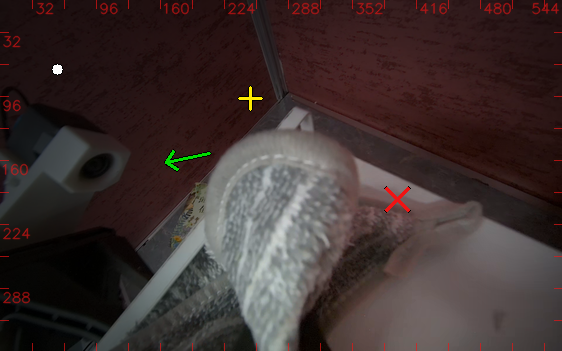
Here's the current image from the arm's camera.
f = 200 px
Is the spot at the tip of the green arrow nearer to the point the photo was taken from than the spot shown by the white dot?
no
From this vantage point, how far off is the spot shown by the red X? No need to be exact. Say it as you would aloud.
eleven centimetres
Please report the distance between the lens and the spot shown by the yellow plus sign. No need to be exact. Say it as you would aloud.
sixty-seven centimetres
